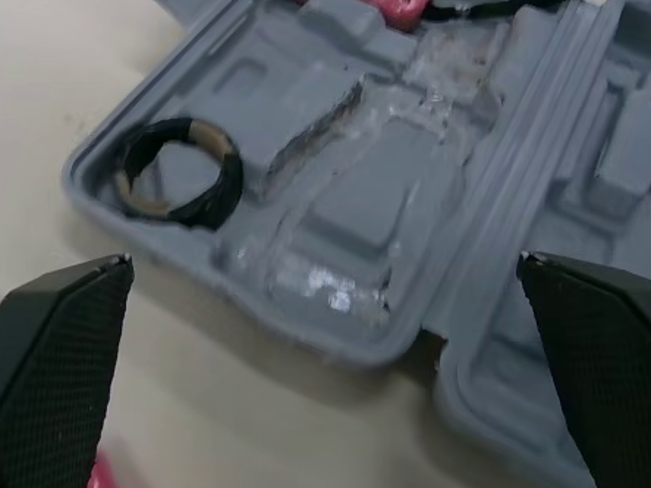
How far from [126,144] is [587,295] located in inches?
6.12

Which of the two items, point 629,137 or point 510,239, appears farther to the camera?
point 629,137

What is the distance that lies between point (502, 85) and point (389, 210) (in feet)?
0.219

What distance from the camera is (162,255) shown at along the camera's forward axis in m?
0.171

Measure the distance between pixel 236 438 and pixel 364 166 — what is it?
0.333ft

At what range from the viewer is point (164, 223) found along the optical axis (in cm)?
18.0

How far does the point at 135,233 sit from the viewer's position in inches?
6.83

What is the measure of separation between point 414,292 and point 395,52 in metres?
0.105

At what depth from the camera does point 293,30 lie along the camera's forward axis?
0.241m

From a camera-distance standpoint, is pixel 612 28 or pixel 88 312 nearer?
pixel 88 312

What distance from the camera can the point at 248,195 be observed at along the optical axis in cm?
19.8

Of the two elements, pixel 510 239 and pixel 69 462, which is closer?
pixel 69 462

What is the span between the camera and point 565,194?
20.7cm

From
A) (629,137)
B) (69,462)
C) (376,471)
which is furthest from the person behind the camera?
(629,137)

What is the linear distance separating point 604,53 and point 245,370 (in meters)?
0.179

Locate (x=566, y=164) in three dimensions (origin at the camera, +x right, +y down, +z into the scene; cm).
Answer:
(8.2, -2.7, 20.2)

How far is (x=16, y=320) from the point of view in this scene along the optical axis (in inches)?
2.65

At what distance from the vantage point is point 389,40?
0.230 metres

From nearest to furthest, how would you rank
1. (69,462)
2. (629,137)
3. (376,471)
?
(69,462)
(376,471)
(629,137)

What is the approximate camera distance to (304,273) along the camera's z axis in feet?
0.625

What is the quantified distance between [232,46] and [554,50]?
0.126 m

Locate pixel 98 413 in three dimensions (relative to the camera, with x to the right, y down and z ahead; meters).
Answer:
(-0.034, 0.026, 0.086)

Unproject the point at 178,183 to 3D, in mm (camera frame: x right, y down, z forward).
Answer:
(-50, -20, 193)
